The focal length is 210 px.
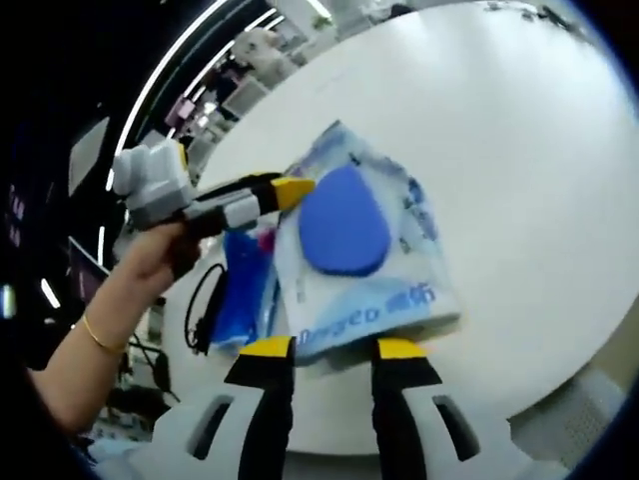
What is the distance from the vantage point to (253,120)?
647mm

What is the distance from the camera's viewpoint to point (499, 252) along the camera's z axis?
97 mm

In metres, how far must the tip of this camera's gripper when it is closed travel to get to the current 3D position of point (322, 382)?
0.047

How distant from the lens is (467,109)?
0.474 ft

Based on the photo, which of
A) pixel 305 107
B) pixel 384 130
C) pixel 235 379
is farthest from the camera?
pixel 305 107

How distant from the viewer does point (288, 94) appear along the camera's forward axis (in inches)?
21.29

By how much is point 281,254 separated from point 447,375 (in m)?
0.161

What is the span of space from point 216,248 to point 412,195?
321 mm

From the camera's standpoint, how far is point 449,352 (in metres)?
0.093

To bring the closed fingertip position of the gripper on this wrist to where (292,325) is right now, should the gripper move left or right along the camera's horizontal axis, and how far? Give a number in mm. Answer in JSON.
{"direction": "left", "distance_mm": 38}

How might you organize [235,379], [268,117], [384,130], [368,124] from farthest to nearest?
[268,117] → [368,124] → [384,130] → [235,379]

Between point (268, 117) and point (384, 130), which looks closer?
point (384, 130)

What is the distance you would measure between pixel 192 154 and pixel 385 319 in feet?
10.134

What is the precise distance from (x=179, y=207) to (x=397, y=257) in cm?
17.4

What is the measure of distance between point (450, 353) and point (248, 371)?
104mm

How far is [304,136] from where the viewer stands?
30.5cm

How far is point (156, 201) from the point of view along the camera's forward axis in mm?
126

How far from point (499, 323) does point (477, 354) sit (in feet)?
0.068

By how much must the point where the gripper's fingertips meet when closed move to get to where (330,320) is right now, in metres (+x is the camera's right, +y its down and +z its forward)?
(-0.011, -0.008, -0.002)

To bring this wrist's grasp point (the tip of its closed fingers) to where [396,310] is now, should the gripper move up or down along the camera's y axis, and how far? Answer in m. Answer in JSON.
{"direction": "up", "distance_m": 0.020}

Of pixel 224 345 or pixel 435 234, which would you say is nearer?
pixel 435 234

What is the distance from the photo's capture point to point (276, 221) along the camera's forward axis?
0.781 feet

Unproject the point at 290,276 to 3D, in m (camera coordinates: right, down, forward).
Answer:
(-0.033, 0.027, 0.169)

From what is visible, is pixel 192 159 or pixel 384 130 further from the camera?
pixel 192 159

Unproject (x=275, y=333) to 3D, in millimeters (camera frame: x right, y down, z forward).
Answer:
(-49, 80, 172)

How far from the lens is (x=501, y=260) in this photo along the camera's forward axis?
9.4 cm

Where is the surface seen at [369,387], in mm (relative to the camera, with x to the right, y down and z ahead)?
(25, 90, 109)
